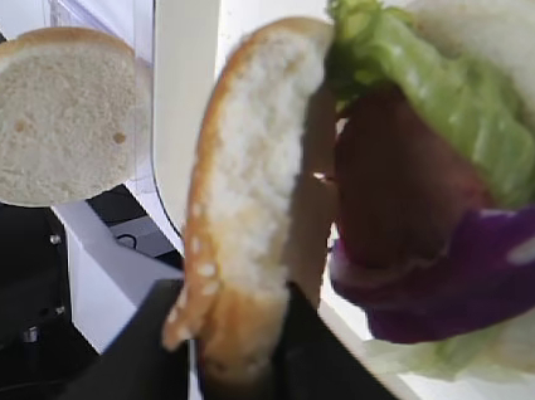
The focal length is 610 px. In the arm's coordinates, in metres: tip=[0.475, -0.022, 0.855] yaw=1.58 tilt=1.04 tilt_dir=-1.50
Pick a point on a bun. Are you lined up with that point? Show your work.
Bun: at (44, 127)
Where the gripper would land if lowered vertically: (405, 260)
Gap right in the image ≈ -0.182 m
Gap up in the image ≈ -0.023 m (as if seen from straight overhead; perspective puts the point's pixel above the landing spot)
Image right, in the arm's axes = (cos(yaw), sin(yaw)) = (cos(1.58), sin(1.58)) = (-0.009, 1.000)
Image up, in the arm's axes = (-sin(yaw), cos(yaw)) = (-1.000, -0.009)
Move = gap right × image right + gap up × image up = -0.182 × (-0.009, 1.000) + (-0.023) × (-1.000, -0.009) = (0.025, -0.182) m
New position = tip + move = (0.475, -0.022) + (0.025, -0.182) = (0.500, -0.204) m
Distance to move = √(0.025² + (-0.182)²) = 0.184 m
Lined up (within 0.02 m)? 0.184 ≥ 0.02, so no
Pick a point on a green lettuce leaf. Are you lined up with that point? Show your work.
Green lettuce leaf: at (461, 96)
Where the gripper would land if lowered vertically: (405, 260)
Gap right in the image ≈ 0.008 m
Gap up in the image ≈ 0.043 m
Image right, in the arm's axes = (cos(yaw), sin(yaw)) = (cos(1.58), sin(1.58)) = (-0.009, 1.000)
Image up, in the arm's axes = (-sin(yaw), cos(yaw)) = (-1.000, -0.009)
Move = gap right × image right + gap up × image up = 0.008 × (-0.009, 1.000) + 0.043 × (-1.000, -0.009) = (-0.043, 0.008) m
New position = tip + move = (0.475, -0.022) + (-0.043, 0.008) = (0.432, -0.014) m
Distance to move = √((-0.043)² + 0.008²) = 0.044 m
Lined up (within 0.02 m)? 0.044 ≥ 0.02, so no
